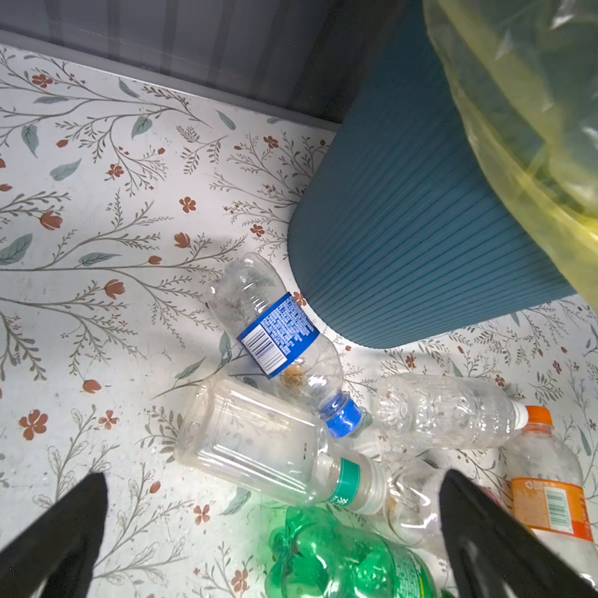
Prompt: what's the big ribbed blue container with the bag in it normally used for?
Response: holding trash or recycling

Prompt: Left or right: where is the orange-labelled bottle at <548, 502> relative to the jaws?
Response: Relative to my fingers, the orange-labelled bottle at <548, 502> is on my right.

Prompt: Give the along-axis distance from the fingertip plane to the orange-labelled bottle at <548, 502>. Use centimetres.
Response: The orange-labelled bottle at <548, 502> lies ahead of the gripper tips, along the gripper axis, by 13.2 cm.

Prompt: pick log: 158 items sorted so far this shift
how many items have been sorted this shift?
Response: 158 items

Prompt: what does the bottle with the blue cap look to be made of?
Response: It looks like clear plastic.

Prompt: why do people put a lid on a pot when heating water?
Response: It keeps the heat in so the water boils faster.

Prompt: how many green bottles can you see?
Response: There is one green bottle.

